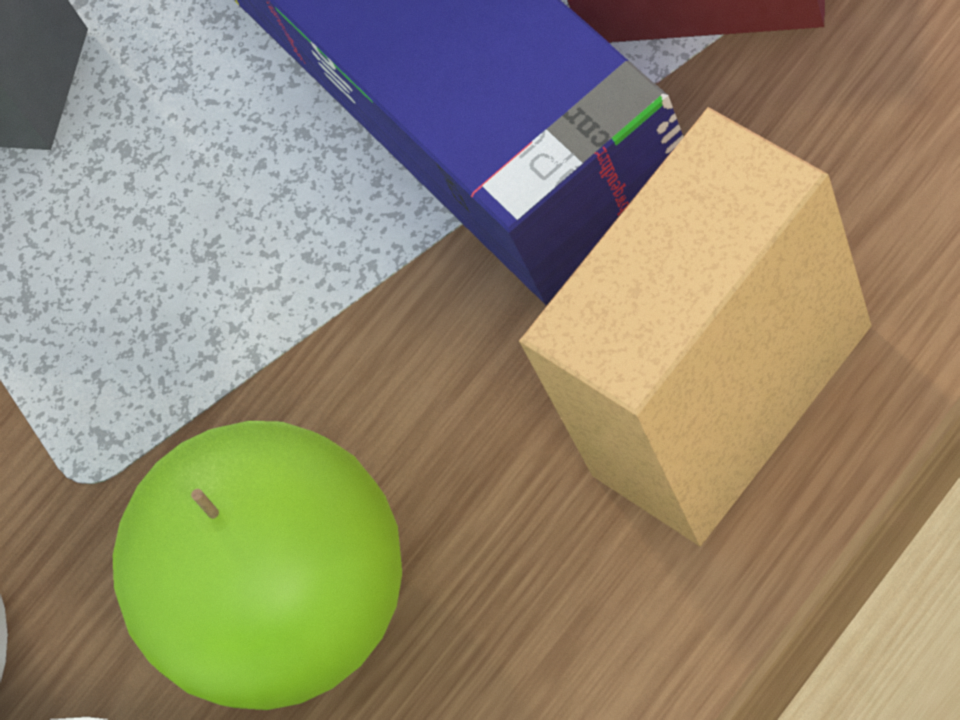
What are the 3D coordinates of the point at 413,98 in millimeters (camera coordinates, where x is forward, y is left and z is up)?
(627, 15, 60)

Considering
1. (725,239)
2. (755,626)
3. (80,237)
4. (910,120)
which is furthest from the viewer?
(80,237)

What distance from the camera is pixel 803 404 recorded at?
60.6 cm

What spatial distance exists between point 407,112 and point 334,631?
0.417ft

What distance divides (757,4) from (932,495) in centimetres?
12.5

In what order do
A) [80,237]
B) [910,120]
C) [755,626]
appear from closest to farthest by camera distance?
[755,626] < [910,120] < [80,237]

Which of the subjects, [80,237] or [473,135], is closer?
[473,135]

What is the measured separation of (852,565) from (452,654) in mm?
91

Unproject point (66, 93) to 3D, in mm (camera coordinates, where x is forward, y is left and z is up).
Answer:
(699, 106, 68)

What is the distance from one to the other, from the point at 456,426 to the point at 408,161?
0.222ft

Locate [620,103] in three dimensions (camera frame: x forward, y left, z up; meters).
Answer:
(0.612, -0.032, 0.058)

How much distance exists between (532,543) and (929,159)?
12.9 centimetres

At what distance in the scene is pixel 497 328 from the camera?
0.639 meters

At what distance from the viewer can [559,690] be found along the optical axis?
0.595 metres

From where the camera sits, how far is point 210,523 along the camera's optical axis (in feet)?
1.865

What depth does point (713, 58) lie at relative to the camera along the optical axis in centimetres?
65.7

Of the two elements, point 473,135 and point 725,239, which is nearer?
point 725,239

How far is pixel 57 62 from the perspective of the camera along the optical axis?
69.3 centimetres

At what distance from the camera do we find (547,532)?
61.2cm

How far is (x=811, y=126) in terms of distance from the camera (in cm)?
64.1

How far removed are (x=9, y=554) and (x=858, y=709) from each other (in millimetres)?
644

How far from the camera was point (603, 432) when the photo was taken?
57.2 cm
